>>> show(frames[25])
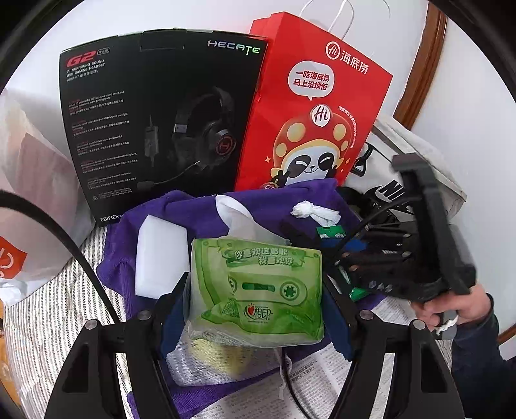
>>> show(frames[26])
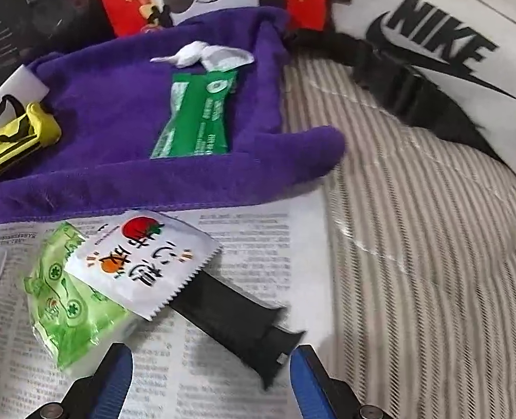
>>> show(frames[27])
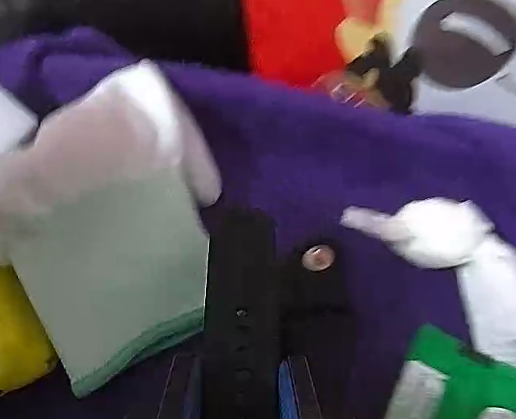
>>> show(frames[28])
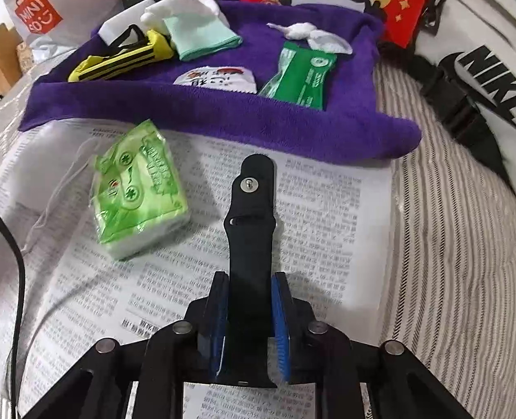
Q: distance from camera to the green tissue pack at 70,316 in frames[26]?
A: approximately 127 millimeters
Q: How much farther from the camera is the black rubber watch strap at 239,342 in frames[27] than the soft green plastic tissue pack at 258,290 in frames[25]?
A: 32 millimeters
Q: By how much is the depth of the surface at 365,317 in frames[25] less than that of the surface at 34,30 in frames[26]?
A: 201 millimeters
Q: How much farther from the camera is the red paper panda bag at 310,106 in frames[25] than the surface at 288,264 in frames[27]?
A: 42 millimeters
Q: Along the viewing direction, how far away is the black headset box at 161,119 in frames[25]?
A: approximately 165 millimeters
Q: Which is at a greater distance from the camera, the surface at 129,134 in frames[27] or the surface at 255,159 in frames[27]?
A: the surface at 255,159 in frames[27]
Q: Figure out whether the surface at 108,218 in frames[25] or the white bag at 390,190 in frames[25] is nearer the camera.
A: the surface at 108,218 in frames[25]
